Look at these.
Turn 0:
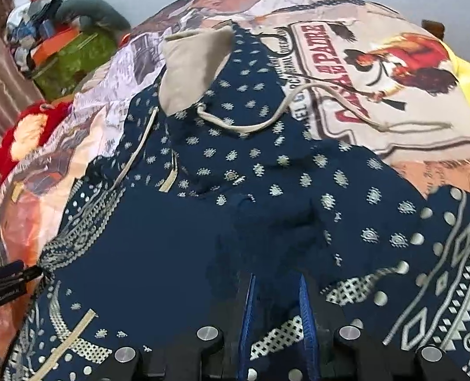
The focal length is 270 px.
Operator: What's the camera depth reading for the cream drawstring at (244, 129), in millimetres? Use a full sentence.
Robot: The range from the camera to the cream drawstring at (244, 129) is 250mm.
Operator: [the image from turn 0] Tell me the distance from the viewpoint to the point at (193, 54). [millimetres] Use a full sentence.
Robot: The distance between the lens and the point at (193, 54) is 296mm.
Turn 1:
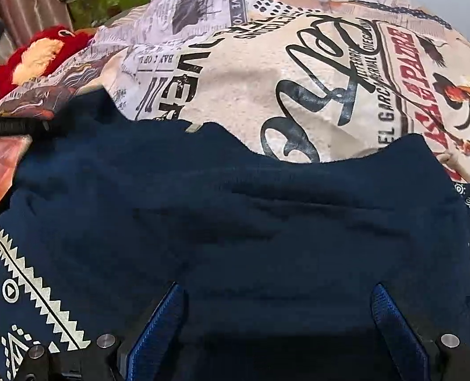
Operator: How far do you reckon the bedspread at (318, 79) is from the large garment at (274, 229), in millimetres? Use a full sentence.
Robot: From the bedspread at (318, 79) to the large garment at (274, 229) it is 141mm.
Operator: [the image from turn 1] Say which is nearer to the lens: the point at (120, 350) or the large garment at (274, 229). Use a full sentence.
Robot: Of the point at (120, 350) and the large garment at (274, 229), the one in front from the camera's view is the point at (120, 350).
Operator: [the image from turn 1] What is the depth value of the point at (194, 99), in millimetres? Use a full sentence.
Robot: The point at (194, 99) appears at a camera distance of 253mm.
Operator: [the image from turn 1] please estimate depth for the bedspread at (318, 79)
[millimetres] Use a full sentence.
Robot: Along the camera's viewing axis, the bedspread at (318, 79) is 208mm out.
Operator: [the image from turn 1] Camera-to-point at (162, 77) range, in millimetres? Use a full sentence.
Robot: From the lens, the point at (162, 77) is about 285mm away.
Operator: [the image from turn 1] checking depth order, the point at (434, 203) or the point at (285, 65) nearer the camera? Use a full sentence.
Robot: Out of the point at (434, 203) and the point at (285, 65), closest to the camera is the point at (434, 203).
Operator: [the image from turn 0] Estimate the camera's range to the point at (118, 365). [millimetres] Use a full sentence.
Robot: The photo places the point at (118, 365) at a depth of 60mm.
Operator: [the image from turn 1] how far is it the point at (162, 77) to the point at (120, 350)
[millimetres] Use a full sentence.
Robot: The vector from the point at (162, 77) to the point at (120, 350) has a length of 283mm.
